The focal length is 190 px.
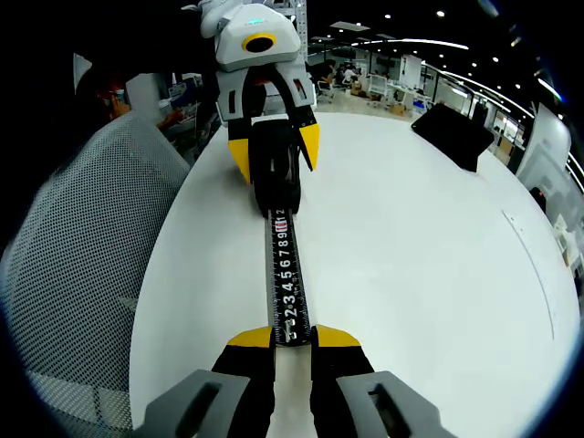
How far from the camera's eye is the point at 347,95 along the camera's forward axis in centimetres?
318.4

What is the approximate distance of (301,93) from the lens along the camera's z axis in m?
0.160

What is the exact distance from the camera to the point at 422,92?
8.800ft

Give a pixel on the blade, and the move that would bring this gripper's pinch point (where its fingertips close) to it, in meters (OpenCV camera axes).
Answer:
[285, 284], offset (-0.010, -0.022, 0.014)

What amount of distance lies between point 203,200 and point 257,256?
0.403ft

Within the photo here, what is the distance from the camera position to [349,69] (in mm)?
2861

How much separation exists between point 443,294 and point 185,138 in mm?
1444

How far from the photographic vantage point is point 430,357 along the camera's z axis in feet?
0.329

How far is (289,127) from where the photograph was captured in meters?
0.176

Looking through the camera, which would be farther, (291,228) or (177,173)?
(177,173)

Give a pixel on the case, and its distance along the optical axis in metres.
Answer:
(275, 168), 0.178 metres

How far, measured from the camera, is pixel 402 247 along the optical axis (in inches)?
6.80

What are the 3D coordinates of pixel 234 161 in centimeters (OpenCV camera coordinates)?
(-9.9, -11.6, 30.0)

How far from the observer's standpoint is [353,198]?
0.222 metres

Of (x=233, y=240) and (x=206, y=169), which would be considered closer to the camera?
(x=233, y=240)

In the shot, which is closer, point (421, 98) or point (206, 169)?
point (206, 169)

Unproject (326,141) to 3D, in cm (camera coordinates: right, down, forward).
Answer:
(6.1, -16.8, 33.4)

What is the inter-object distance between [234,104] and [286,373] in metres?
0.247

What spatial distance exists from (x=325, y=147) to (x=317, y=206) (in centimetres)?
16.1
